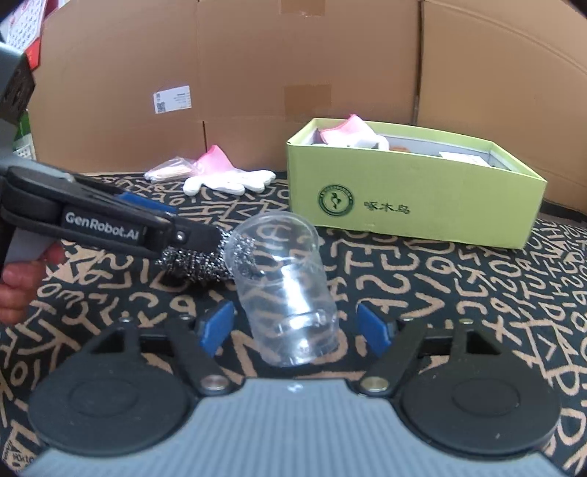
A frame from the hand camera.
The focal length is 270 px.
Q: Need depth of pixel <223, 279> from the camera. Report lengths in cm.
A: 19.8
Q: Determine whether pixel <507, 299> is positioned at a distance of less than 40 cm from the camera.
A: Yes.
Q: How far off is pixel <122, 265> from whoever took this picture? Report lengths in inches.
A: 8.5
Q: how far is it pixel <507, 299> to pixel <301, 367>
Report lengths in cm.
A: 18.0
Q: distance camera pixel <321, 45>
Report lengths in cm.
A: 31.4
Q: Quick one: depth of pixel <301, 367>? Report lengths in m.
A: 0.143
